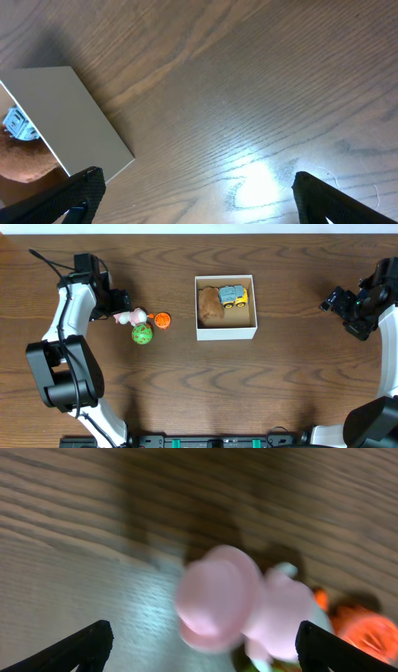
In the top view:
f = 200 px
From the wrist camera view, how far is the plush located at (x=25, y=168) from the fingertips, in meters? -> Around 0.341 meters.
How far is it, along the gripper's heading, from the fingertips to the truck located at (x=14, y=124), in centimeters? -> Around 18.0 centimeters.
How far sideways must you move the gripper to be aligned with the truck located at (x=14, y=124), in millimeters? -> 264 millimeters left.
